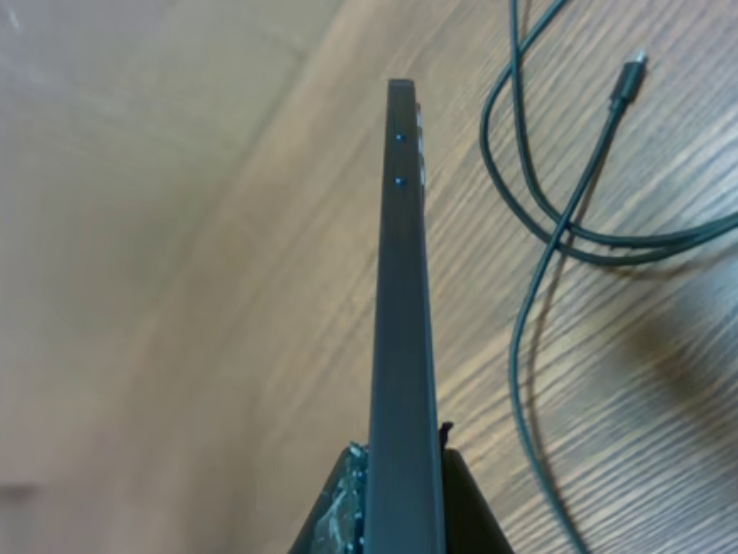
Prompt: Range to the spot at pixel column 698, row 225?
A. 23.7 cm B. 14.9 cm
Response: A

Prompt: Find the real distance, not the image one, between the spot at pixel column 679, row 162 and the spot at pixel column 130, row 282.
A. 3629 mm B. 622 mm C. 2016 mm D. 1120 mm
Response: B

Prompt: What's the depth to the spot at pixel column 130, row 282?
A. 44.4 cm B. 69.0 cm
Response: B

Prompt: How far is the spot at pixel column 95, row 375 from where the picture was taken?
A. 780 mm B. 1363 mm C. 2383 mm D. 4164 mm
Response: A

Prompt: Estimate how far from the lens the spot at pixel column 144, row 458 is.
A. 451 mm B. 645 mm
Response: B

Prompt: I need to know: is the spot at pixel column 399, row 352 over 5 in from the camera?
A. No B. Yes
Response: A

